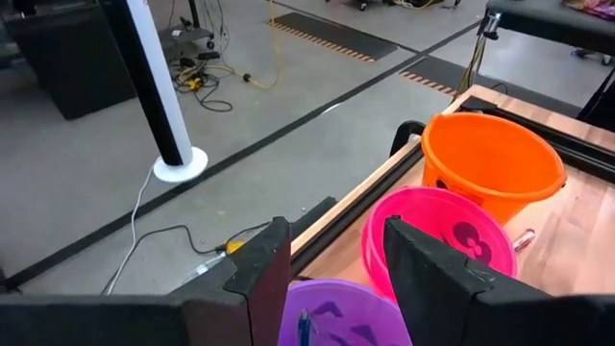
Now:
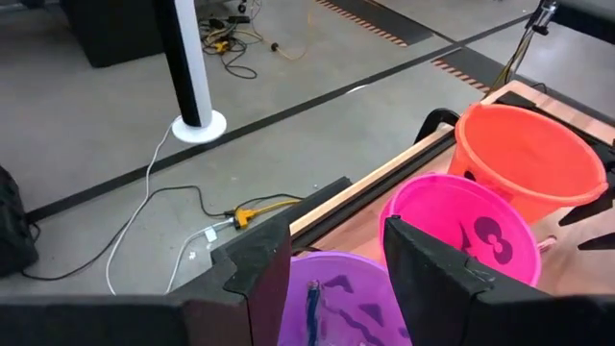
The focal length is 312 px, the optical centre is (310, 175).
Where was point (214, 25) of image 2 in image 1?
[185, 64]
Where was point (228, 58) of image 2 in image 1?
[202, 94]
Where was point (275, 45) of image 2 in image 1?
[247, 76]
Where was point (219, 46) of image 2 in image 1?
[192, 83]
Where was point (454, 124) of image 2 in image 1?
[421, 136]
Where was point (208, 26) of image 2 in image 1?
[179, 66]
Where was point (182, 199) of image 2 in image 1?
[170, 240]
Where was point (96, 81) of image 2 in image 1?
[71, 133]
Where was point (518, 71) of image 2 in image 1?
[481, 73]
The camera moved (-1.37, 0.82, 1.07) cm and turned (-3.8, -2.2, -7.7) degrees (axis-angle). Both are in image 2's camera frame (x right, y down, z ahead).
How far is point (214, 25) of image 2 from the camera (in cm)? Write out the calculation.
Match in image 1: (185, 64)
Lens distortion: small
With the camera's turn undone = (185, 64) rotated by (3.8, 2.2, 7.7) degrees = (213, 26)
Disparity in x = 213 - 214 = -1 px, too small to triangulate
Depth ≈ 261.7 cm
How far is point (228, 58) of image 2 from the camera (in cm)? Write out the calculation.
Match in image 1: (202, 94)
Lens distortion: small
With the camera's turn undone = (202, 94) rotated by (3.8, 2.2, 7.7) degrees = (226, 59)
Disparity in x = 226 - 228 = -2 px, too small to triangulate
Depth ≈ 229.0 cm
